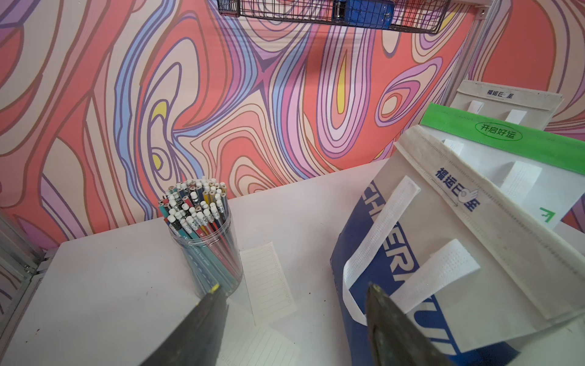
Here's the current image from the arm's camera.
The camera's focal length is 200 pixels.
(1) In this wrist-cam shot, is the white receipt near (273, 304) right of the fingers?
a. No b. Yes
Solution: a
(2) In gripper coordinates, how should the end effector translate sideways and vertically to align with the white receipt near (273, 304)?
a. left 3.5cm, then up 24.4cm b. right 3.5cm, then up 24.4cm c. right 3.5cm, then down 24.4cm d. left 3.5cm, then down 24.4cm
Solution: d
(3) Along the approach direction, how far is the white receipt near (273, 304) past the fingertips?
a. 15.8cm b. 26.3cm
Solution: a
